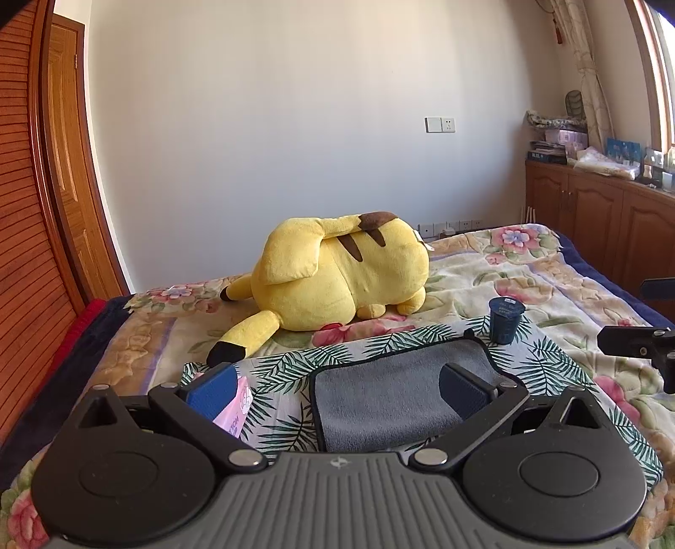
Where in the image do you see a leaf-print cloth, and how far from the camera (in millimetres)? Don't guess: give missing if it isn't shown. <287, 367>, 532 mm
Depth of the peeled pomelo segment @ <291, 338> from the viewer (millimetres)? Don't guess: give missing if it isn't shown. missing
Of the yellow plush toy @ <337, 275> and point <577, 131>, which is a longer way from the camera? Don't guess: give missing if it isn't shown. That would be point <577, 131>.
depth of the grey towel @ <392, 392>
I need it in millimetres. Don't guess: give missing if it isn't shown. 437 mm.
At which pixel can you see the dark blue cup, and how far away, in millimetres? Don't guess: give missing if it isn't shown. <505, 320>, 483 mm
